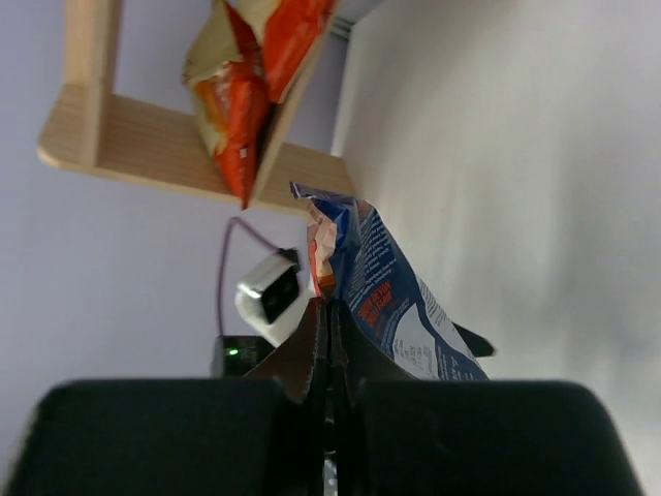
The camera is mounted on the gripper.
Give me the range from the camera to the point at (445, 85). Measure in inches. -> The point at (445, 85) is at a depth of 22.3 in.
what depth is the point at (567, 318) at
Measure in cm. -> The point at (567, 318) sits 36.8 cm from the camera.
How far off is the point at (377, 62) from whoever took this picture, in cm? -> The point at (377, 62) has a depth from the camera of 74.8 cm.
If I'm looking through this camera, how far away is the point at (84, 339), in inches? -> The camera sees the point at (84, 339) at a depth of 28.6 in.
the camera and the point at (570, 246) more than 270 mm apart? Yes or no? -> Yes.
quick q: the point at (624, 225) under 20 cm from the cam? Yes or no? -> No.
